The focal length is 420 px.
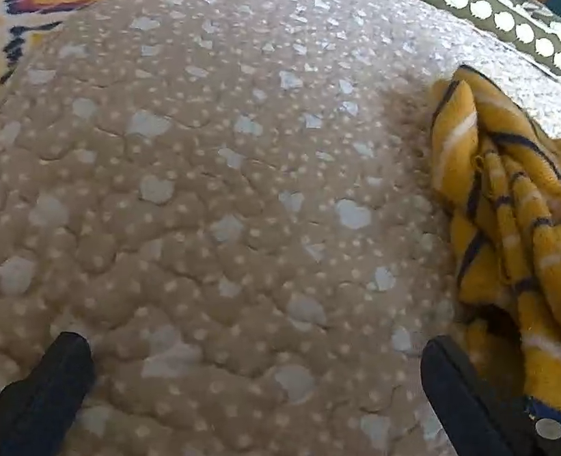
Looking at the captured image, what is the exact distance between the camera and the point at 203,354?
0.117 metres

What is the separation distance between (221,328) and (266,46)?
0.627 ft

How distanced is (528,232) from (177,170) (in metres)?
0.137

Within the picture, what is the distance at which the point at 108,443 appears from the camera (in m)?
0.090

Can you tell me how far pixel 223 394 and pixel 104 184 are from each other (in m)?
0.082

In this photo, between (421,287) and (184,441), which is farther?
(421,287)

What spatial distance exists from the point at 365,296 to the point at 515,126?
119 mm

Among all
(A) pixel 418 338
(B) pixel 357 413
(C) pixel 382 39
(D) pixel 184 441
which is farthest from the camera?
(C) pixel 382 39

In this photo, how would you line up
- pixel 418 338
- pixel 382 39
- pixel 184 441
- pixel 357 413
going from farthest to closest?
pixel 382 39 → pixel 418 338 → pixel 357 413 → pixel 184 441

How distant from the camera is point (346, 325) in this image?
0.143 m

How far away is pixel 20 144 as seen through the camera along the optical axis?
0.438 feet

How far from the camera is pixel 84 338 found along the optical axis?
105mm

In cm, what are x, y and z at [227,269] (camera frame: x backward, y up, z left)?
(-13.8, -1.4, 1.7)

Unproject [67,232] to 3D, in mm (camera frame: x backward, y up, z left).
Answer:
(-122, -2, 68)

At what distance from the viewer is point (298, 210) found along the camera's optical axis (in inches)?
6.63

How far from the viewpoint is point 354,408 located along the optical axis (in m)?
0.123

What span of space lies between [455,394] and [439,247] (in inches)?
4.39

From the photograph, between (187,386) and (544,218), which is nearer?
(187,386)

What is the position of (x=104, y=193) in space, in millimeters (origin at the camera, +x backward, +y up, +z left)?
(-136, 12, 61)

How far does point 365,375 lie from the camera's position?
0.435 feet

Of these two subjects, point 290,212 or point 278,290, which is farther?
point 290,212

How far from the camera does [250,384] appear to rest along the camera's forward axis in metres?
0.116

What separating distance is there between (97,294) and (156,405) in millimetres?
37
